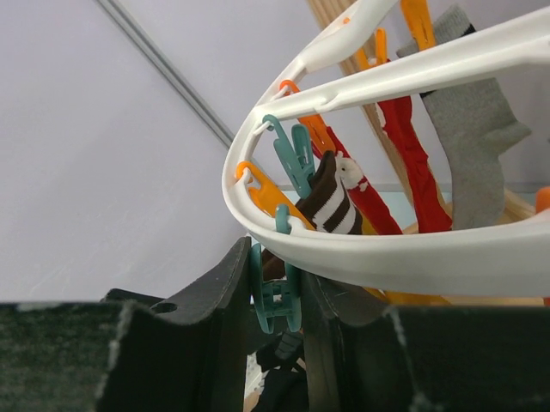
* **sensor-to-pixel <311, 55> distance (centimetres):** 22
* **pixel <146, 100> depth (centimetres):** 80
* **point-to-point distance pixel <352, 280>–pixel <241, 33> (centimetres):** 65
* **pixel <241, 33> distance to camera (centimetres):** 64
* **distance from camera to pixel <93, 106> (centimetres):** 72
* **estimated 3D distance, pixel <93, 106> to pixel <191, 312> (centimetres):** 79
